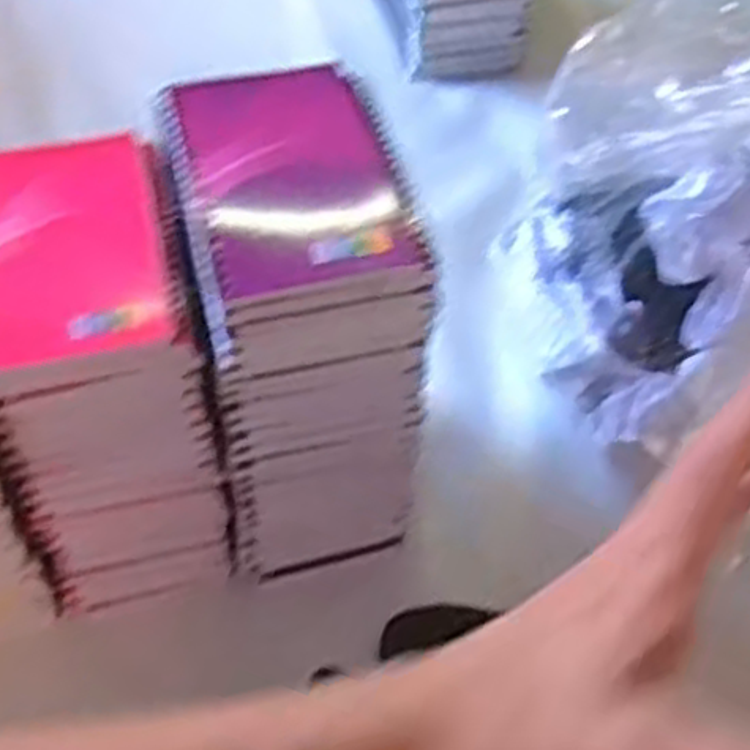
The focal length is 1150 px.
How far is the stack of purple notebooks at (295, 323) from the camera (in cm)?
56.7
